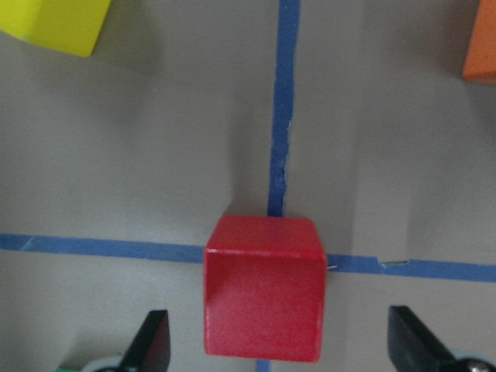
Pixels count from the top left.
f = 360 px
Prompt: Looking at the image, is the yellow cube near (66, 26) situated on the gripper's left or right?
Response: My answer: left.

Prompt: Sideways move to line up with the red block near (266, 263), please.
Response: 0.5 cm to the left, more or less.

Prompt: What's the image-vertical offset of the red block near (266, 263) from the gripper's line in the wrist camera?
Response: 2.7 cm up.

